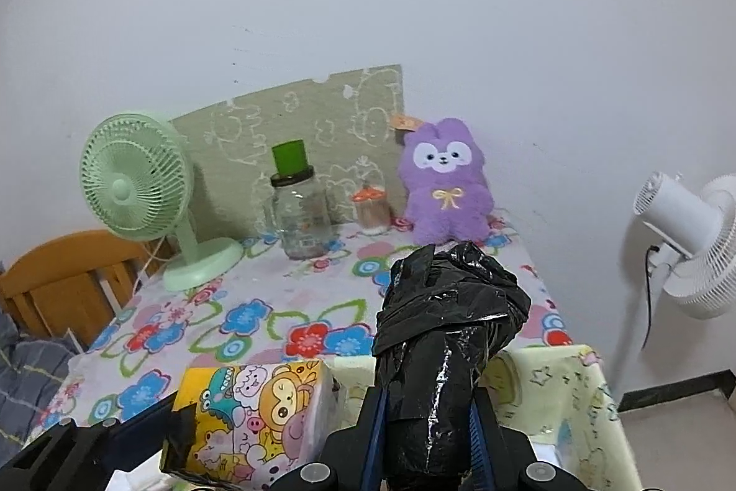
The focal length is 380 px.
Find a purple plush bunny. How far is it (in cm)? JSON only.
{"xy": [440, 169], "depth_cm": 55.9}
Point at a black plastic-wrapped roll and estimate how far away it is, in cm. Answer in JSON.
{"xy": [454, 307], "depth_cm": 12.3}
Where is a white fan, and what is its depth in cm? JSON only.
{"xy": [720, 234], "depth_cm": 50.6}
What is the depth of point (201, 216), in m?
0.691
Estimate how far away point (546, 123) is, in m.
0.618
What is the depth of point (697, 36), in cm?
48.2
